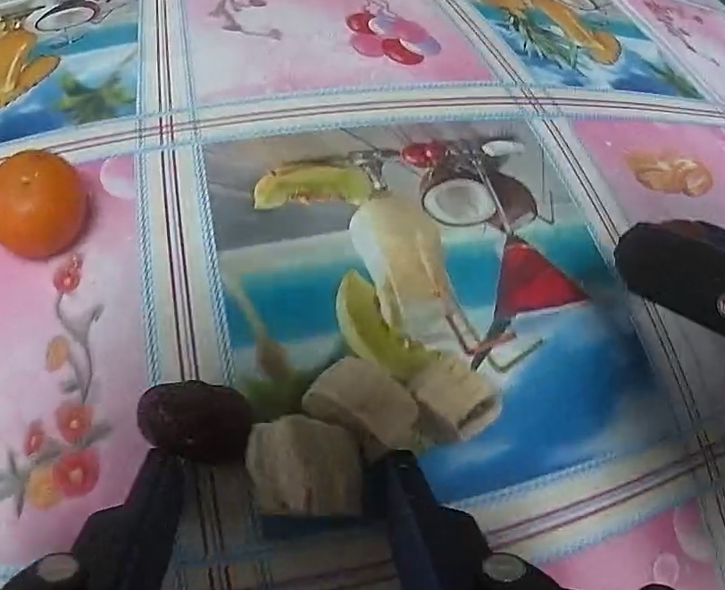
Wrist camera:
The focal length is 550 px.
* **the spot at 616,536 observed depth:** 12.6 centimeters
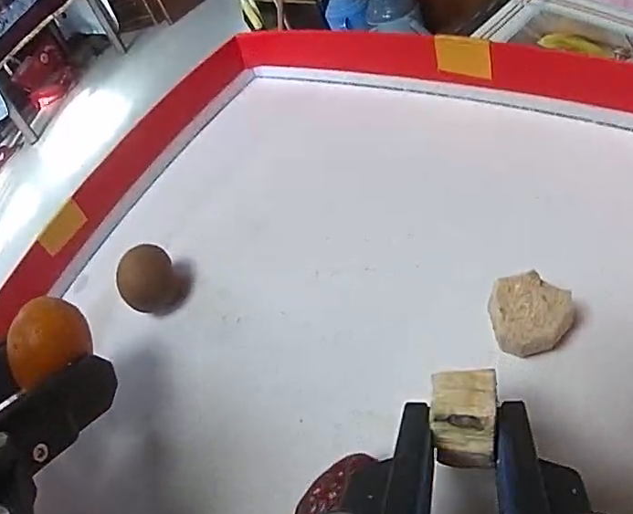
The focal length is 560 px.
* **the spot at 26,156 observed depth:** 300.5 centimeters
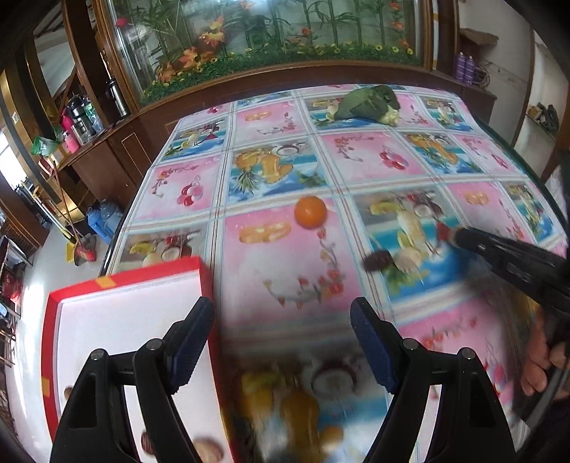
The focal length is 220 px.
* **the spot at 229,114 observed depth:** 41.2 centimeters
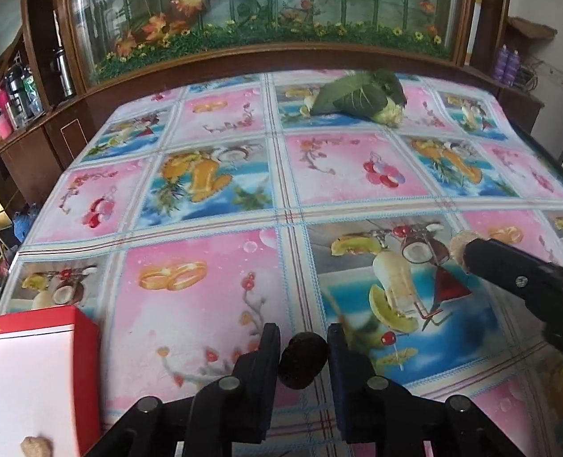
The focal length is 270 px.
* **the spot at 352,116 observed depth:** 35.2 centimeters
